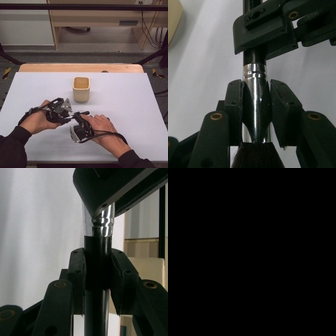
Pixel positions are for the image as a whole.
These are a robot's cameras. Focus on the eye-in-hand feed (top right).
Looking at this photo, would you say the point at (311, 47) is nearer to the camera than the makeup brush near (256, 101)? No.
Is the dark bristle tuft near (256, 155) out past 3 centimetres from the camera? Yes.
